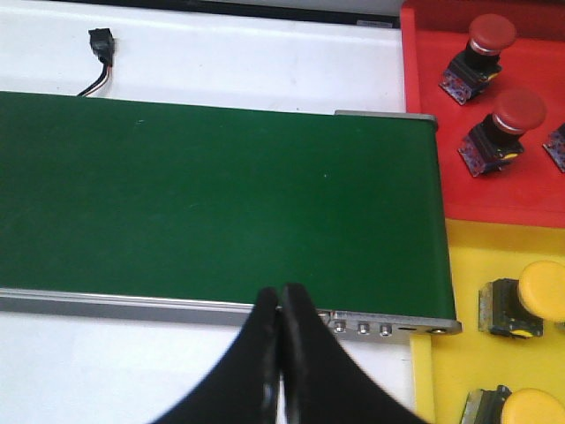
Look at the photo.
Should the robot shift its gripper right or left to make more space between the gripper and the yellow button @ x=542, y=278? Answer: left
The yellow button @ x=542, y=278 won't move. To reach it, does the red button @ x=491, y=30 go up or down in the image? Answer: down
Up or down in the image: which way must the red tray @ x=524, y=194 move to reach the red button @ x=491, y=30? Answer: up
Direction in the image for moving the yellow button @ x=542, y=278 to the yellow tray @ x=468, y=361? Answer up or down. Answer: down
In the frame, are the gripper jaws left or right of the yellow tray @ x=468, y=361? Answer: left
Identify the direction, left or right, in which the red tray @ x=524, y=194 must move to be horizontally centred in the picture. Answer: left
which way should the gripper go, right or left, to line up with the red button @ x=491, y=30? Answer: right
